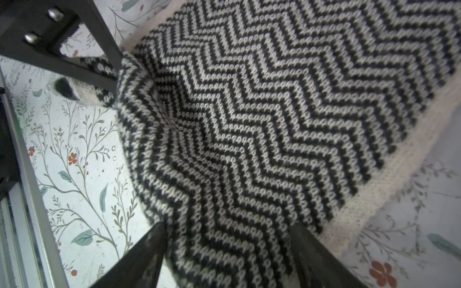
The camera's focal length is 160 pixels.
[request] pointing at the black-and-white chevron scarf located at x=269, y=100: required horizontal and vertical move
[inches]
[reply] right 1.2 inches, up 2.3 inches
